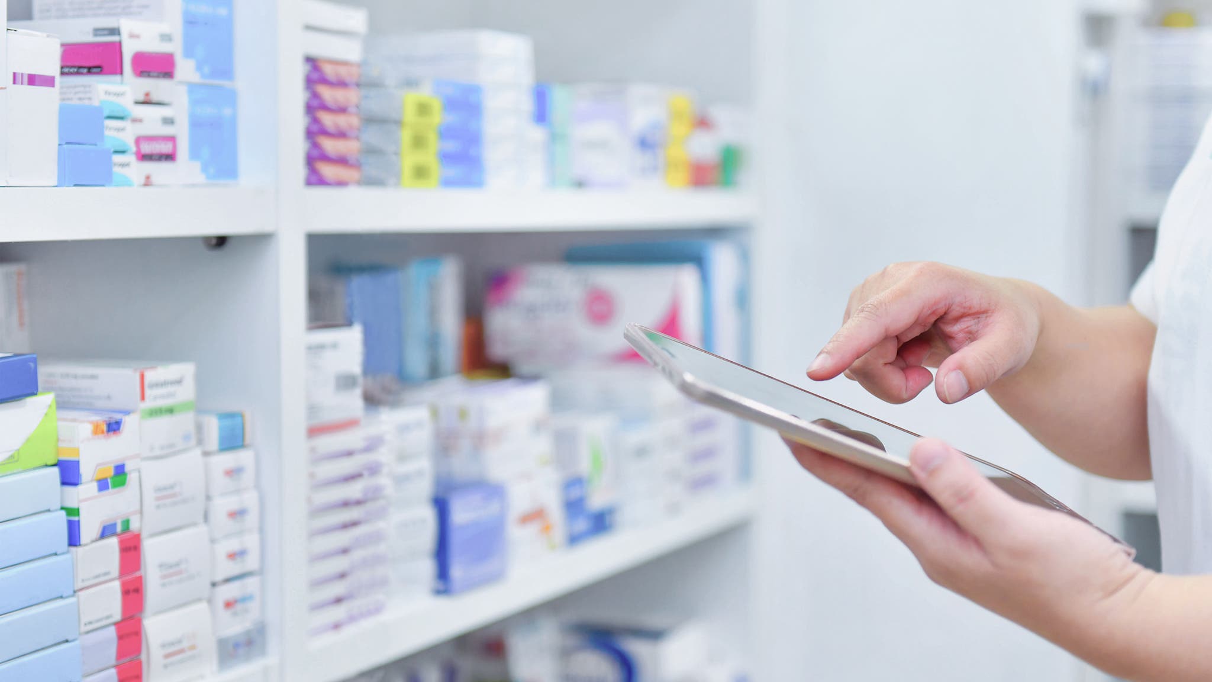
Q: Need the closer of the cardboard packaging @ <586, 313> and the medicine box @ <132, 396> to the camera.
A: medicine box
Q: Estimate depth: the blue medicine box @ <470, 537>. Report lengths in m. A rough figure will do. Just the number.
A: 1.2
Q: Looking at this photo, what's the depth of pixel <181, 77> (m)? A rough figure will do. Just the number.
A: 1.0
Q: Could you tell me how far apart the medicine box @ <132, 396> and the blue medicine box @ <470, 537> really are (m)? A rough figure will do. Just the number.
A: 0.3
